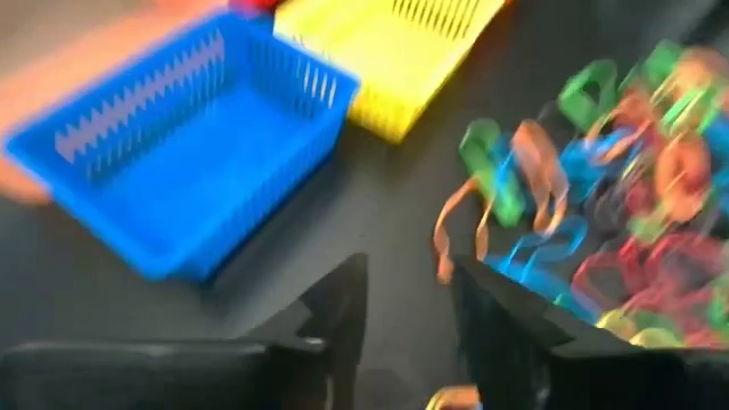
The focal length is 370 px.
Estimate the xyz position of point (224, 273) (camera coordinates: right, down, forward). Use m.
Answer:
(-0.081, 0.037, 0.209)

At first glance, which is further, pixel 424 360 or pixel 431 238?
pixel 431 238

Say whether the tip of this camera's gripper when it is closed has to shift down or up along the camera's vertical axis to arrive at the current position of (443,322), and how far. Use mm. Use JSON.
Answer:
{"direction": "down", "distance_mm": 46}

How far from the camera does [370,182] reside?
9.79 inches

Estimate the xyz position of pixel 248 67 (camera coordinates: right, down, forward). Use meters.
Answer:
(-0.084, -0.100, 0.259)

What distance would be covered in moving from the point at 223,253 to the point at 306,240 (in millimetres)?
48

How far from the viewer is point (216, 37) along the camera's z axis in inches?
9.52

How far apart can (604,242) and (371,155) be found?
16.7cm

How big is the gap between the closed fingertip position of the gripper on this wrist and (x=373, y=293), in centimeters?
10.8

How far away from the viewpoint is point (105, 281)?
200mm

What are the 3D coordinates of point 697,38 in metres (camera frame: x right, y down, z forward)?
(0.340, -0.176, 0.377)

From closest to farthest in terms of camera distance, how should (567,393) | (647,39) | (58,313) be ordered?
(567,393)
(58,313)
(647,39)

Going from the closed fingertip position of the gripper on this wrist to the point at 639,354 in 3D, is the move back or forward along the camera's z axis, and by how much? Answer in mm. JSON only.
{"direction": "back", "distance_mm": 70}

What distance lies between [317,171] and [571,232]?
175 mm

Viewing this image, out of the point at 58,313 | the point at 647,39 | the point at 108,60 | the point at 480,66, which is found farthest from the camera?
the point at 647,39

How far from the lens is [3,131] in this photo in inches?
9.18

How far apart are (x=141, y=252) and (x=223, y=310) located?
0.06 metres

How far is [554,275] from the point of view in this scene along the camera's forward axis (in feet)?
0.76

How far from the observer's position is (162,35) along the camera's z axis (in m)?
0.29

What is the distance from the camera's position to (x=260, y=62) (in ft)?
0.82

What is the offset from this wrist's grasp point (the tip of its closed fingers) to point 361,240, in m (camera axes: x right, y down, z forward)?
(-0.014, 0.001, 0.118)

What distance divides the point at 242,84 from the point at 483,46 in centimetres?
21.3

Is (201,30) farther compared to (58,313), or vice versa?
(201,30)

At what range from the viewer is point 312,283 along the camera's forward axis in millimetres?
213

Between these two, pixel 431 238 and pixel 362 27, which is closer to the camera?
pixel 431 238

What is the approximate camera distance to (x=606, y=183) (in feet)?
0.87

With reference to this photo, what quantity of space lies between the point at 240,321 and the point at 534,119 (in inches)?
10.24
